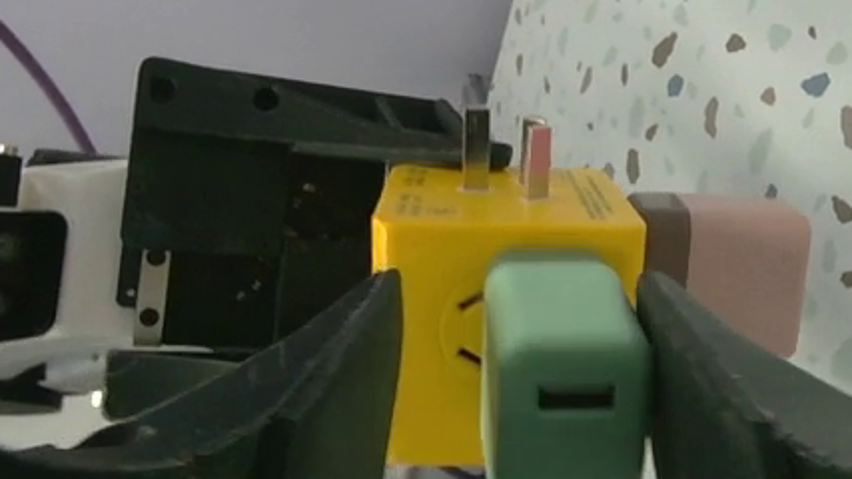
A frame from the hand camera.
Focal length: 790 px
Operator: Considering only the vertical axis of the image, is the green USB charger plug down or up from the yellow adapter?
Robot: down
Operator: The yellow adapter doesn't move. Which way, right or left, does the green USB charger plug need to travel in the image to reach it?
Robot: left
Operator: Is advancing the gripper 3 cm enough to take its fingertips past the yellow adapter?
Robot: yes
